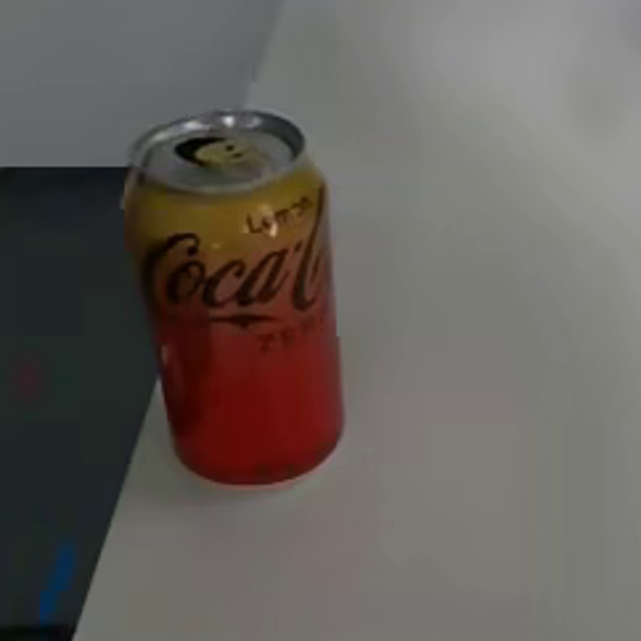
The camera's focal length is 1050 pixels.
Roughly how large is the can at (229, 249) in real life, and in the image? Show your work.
Actual span ≈ 12.8 cm
Endpoints: (219, 111), (246, 484)
Apparent span = √((246 - 219)² + (484 - 111)²) = 374 px
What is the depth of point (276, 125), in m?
0.333
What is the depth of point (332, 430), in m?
0.384
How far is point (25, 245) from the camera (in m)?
2.009
